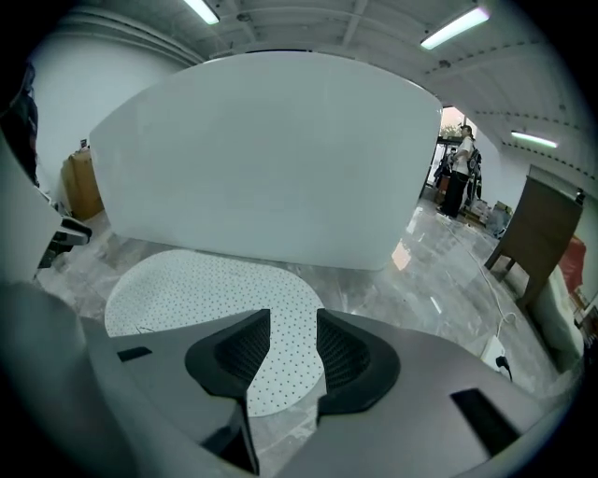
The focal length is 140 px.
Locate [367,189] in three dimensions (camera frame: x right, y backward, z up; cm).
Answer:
(18.0, -32.8, 12.8)

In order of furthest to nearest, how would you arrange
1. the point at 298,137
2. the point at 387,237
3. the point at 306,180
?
1. the point at 387,237
2. the point at 306,180
3. the point at 298,137

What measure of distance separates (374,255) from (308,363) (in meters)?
0.373

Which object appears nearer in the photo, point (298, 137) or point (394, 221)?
point (298, 137)

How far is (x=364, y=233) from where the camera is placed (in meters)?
0.399

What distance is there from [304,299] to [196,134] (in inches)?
20.26

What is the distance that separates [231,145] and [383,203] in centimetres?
41.5

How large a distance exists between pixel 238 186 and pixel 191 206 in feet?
0.604

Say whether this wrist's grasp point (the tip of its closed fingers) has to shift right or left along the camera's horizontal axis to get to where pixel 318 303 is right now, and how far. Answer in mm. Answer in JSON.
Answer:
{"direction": "right", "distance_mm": 63}

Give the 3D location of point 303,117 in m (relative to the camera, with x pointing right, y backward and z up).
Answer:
(0.013, -0.246, 0.263)

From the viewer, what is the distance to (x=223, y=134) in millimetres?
266

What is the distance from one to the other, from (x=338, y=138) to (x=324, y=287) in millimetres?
398

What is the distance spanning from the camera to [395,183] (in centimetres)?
31.1

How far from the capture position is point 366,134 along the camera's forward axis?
0.840ft

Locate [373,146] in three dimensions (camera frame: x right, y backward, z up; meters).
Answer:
(0.176, -0.268, 0.217)

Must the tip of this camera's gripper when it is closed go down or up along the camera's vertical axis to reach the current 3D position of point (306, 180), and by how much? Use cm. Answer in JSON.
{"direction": "up", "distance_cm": 19.6}

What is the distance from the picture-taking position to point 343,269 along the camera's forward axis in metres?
0.486

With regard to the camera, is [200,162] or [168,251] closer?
[200,162]

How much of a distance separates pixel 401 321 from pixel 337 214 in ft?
1.197

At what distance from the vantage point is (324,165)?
0.997 ft

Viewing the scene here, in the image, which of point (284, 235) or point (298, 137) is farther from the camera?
point (284, 235)

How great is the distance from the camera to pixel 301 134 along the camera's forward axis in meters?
0.268

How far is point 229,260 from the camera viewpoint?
447mm

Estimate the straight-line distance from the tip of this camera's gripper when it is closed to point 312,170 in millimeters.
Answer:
301

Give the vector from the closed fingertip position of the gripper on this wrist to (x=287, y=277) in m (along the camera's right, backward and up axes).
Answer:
(-0.023, -0.316, -0.062)

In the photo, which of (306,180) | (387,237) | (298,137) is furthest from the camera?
(387,237)

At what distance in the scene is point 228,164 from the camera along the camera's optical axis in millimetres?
307
